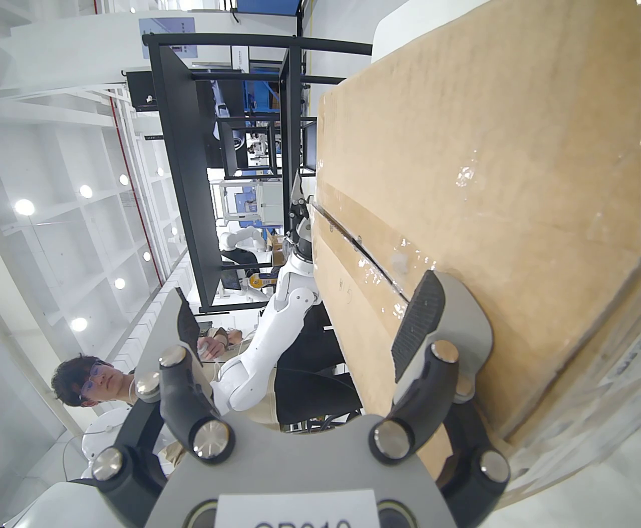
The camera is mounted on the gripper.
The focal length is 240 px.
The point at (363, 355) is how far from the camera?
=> In camera coordinates, the point at (363, 355) has a depth of 19.0cm.
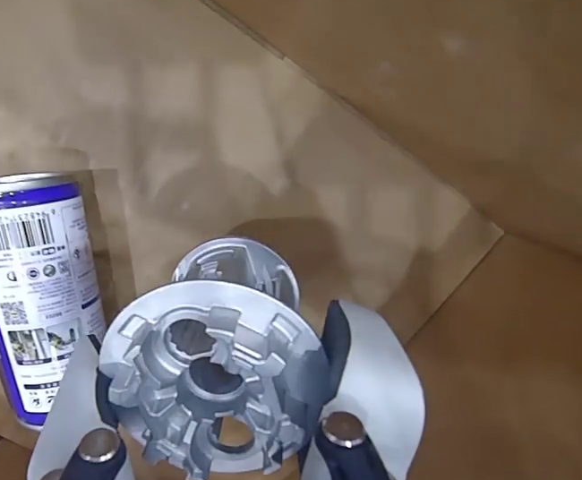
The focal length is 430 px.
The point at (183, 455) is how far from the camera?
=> In camera coordinates, the point at (183, 455) has a depth of 9.9cm.
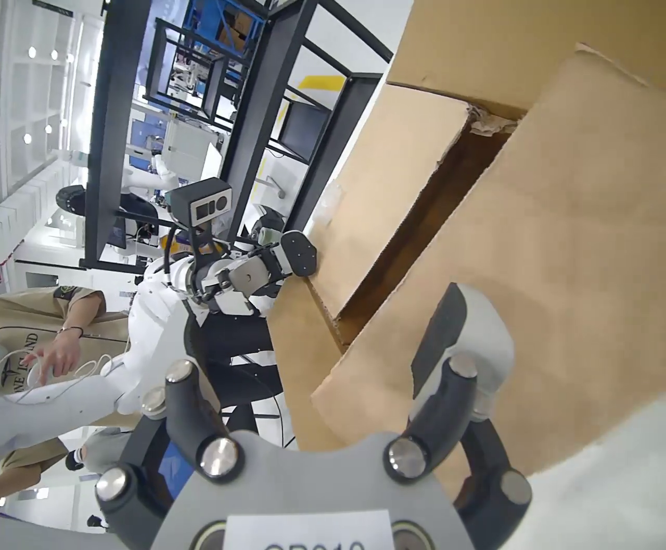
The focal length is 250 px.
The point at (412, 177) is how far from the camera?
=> In camera coordinates, the point at (412, 177) has a depth of 21.3cm.
